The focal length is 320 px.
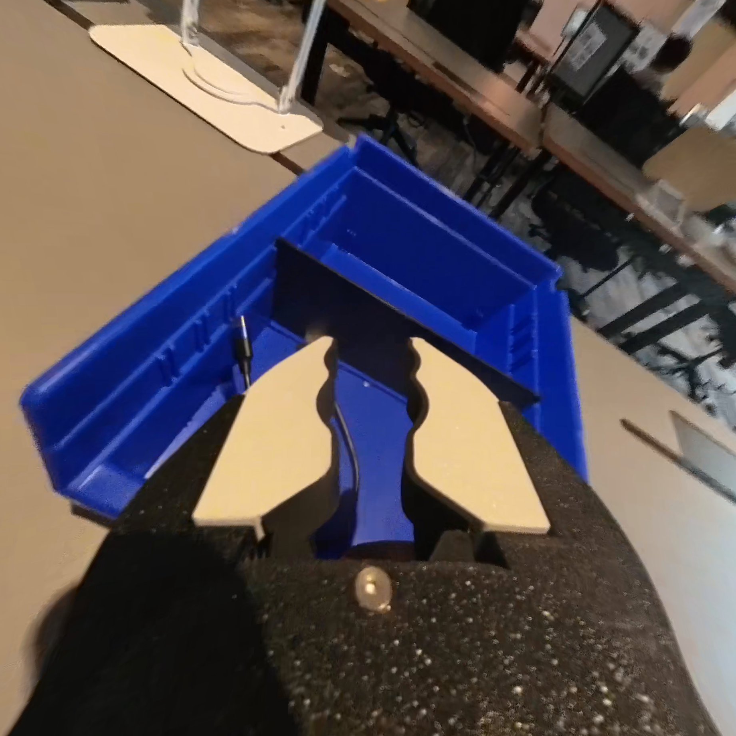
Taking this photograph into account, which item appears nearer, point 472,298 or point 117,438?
point 117,438

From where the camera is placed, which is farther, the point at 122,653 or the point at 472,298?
the point at 472,298

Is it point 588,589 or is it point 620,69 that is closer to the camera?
point 588,589

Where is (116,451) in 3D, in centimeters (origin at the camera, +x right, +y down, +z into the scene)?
(-10.5, 3.5, 13.8)

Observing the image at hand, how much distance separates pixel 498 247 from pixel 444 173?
2.75 m

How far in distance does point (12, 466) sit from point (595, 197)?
1787mm

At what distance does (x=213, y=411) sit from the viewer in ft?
0.68

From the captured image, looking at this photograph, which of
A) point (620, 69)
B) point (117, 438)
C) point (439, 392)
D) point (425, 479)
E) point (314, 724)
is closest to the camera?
point (314, 724)

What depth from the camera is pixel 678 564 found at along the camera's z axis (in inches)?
13.67

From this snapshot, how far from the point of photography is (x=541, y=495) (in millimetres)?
66

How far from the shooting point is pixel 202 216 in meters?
0.28

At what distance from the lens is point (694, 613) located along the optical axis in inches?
12.62

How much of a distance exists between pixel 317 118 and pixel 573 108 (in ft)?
6.54

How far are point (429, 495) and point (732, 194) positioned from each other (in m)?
1.95

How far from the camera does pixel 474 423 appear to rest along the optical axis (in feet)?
0.27

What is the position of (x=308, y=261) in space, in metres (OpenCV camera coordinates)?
(-0.036, -0.065, 0.194)

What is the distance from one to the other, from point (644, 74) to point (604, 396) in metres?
3.24

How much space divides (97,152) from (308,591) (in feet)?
1.25

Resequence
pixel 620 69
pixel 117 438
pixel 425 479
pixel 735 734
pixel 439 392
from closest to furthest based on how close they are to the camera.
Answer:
pixel 425 479 < pixel 439 392 < pixel 117 438 < pixel 735 734 < pixel 620 69

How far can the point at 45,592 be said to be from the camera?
0.472ft

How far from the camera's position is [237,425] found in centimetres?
8.2

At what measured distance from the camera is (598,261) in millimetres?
1731

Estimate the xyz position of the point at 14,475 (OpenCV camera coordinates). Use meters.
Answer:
(-0.169, 0.051, 0.158)
